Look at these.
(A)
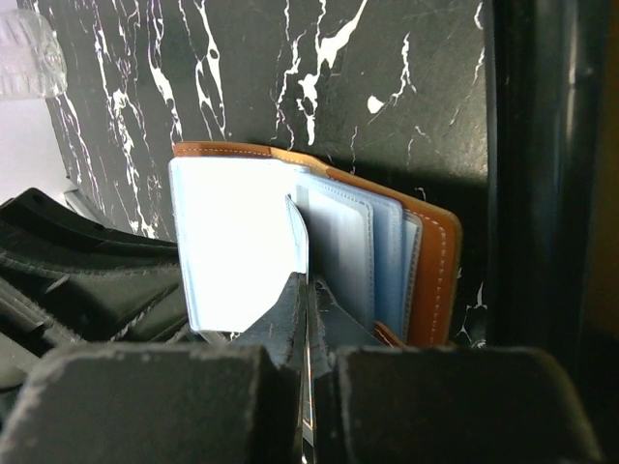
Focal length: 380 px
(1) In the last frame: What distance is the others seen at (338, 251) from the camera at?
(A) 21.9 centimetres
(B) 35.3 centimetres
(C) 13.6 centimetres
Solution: (C)
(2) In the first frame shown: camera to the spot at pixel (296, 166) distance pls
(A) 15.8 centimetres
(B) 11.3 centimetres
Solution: (A)
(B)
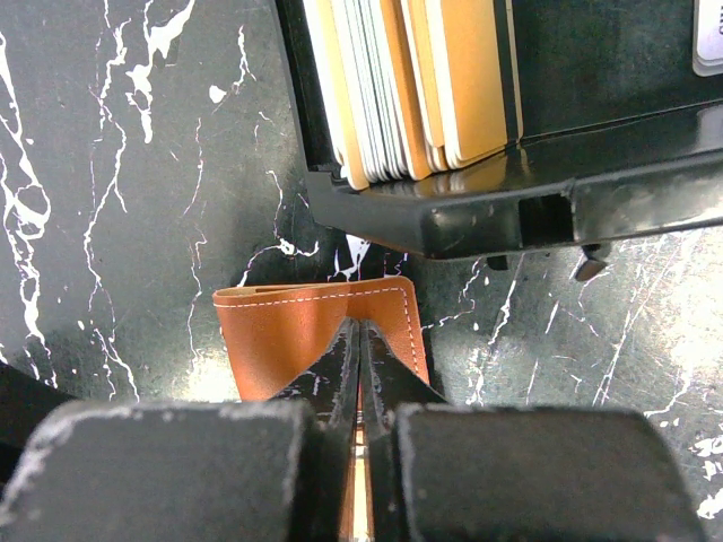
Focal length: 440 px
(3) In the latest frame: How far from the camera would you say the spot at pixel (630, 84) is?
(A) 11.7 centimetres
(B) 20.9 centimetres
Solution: (A)
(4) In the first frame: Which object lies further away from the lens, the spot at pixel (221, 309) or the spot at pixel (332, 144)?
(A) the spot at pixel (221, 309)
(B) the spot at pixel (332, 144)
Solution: (A)
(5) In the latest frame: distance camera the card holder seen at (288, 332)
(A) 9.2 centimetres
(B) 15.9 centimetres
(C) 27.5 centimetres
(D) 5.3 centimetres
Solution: (B)
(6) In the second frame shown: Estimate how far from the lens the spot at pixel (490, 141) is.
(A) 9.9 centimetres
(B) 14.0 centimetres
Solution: (A)
